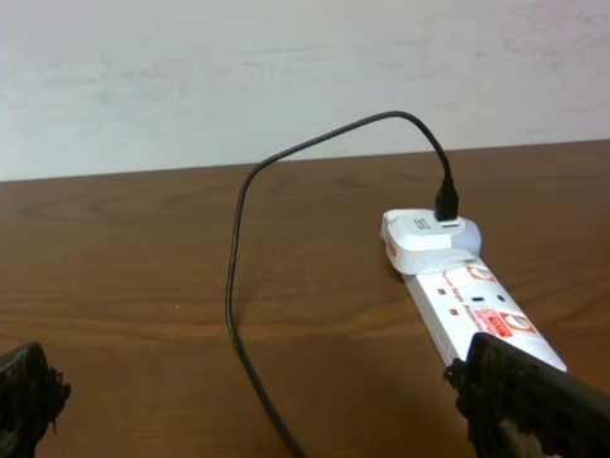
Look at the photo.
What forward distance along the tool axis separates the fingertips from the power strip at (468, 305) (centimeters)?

17.8

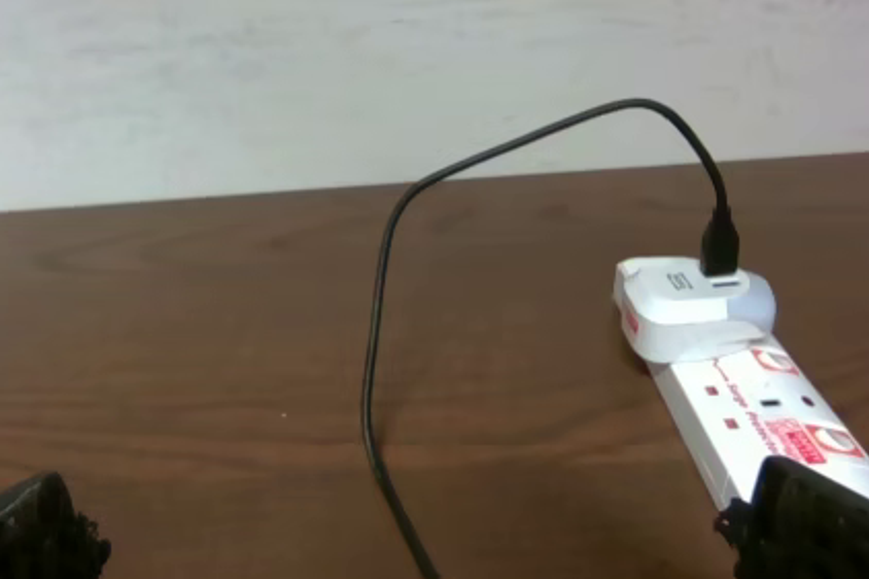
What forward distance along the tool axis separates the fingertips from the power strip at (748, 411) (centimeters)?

18.0

